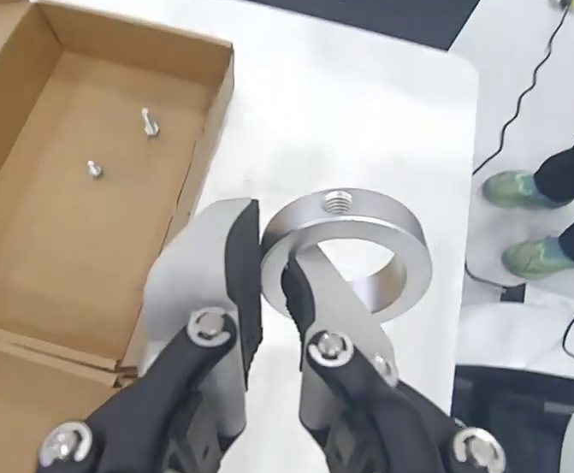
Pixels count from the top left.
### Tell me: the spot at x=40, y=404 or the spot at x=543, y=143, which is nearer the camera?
spot at x=40, y=404

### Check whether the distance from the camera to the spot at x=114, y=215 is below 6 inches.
Nope.

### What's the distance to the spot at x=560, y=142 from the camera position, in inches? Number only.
55.6

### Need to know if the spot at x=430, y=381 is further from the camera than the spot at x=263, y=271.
Yep.

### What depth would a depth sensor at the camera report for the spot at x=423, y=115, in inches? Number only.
19.0

